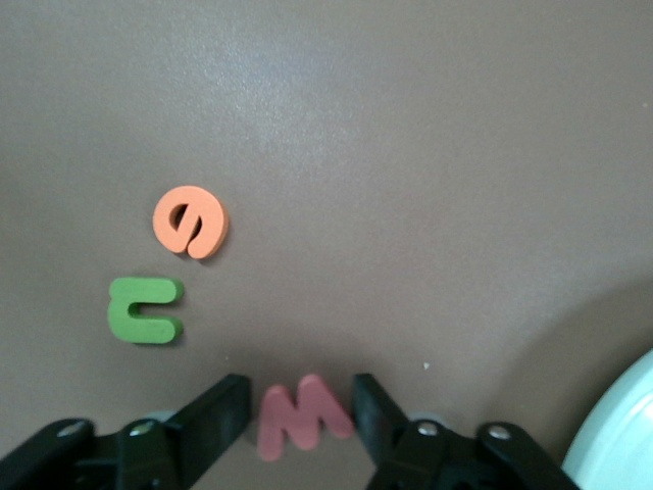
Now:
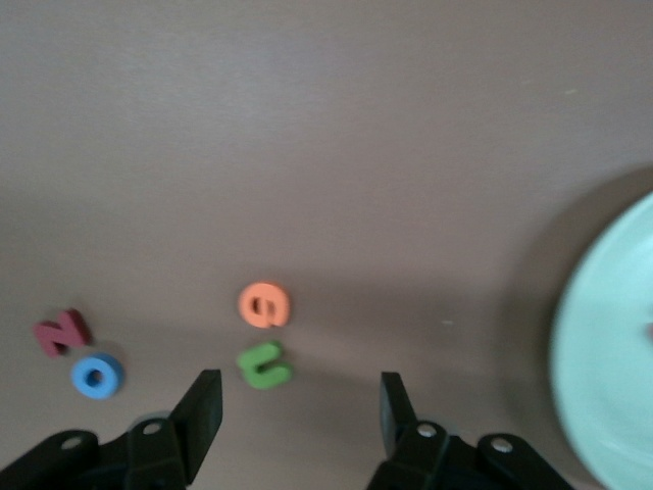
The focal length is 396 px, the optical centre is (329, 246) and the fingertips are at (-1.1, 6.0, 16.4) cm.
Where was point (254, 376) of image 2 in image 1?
[122, 317]
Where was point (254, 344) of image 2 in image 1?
[147, 272]
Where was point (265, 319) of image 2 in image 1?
[181, 239]
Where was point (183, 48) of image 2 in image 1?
out of view
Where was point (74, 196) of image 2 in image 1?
out of view
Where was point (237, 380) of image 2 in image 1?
[94, 312]
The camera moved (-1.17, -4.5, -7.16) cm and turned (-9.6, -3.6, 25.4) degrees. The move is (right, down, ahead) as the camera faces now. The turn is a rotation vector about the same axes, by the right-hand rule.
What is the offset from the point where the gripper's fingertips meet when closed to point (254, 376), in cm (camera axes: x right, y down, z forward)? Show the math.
In image 1: (122, 317)
Lens distortion: small
With the camera's turn undone = (122, 317) rotated by (9.6, 3.6, -25.4) degrees = (191, 322)
Disparity in x = 191 − 254 = -63 px
Pixels from centre = 191 − 329 = -138 px
Depth = (focal length × move right − pixels from centre × move ahead) / disparity = (396 × (-1.17) − (-138) × (-7.16)) / (-63) = (-463.32 − 988.08) / (-63) = -1451.4 / (-63) = 23.0 cm
Right of the camera = (x − centre x) × depth / focal length = (254 − 329) × 23.0 / 396 = -4.4 cm
Down from the camera = (y − centre y) × depth / focal length = (376 − 246) × 23.0 / 396 = 7.6 cm
From the fingertips = (right, down, depth) − fingertips = (-4.4, 7.6, 23.0) − (-1.1, 6.0, 16.4) = (-3.3, 1.6, 6.6) cm
Between the fingers? no
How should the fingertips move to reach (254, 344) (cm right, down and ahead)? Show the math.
In image 1: (147, 272)
Lens distortion: small
With the camera's turn undone = (147, 272) rotated by (9.6, 3.6, -25.4) degrees = (191, 275)
Disparity in y = 275 − 344 = -69 px
Pixels from centre = 275 − 246 = 29 px
Depth = (focal length × move down − pixels from centre × move ahead) / disparity = (396 × (-4.5) − 29 × (-7.16)) / (-69) = (-1782 − (-207.64)) / (-69) = -1574.36 / (-69) = 22.8 cm
Right of the camera = (x − centre x) × depth / focal length = (254 − 329) × 22.8 / 396 = -4.3 cm
Down from the camera = (y − centre y) × depth / focal length = (344 − 246) × 22.8 / 396 = 5.6 cm
From the fingertips = (right, down, depth) − fingertips = (-4.3, 5.6, 22.8) − (-1.1, 6.0, 16.4) = (-3.2, -0.4, 6.4) cm
Between the fingers? no
